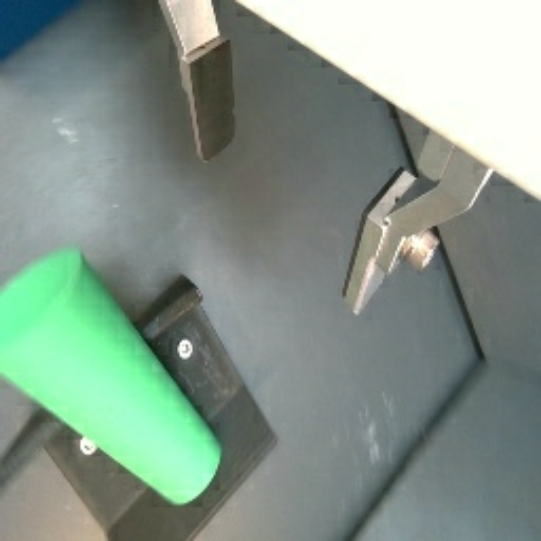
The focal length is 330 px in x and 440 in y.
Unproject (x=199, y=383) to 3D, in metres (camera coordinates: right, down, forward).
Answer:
(-0.047, 0.061, 0.238)

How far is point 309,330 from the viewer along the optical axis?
27.3cm

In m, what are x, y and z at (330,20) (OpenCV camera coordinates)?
(0.016, -0.045, 0.078)

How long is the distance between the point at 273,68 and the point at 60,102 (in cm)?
15.0

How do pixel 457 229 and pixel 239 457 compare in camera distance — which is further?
pixel 457 229

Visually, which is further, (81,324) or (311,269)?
(311,269)

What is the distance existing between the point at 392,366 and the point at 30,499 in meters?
0.287

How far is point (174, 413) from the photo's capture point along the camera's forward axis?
17.5cm

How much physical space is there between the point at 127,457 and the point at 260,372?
0.116 metres

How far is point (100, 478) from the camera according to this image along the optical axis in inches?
8.58

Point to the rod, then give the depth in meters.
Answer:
(119, 402), 0.143 meters

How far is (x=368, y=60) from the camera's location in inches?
3.01

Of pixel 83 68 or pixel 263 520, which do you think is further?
pixel 263 520

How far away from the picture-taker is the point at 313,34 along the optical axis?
82mm

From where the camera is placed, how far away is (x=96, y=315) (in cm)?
12.5

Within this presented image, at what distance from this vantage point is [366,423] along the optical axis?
0.296m

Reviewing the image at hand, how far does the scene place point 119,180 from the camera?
0.728 feet

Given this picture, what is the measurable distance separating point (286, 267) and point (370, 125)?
12.1 cm
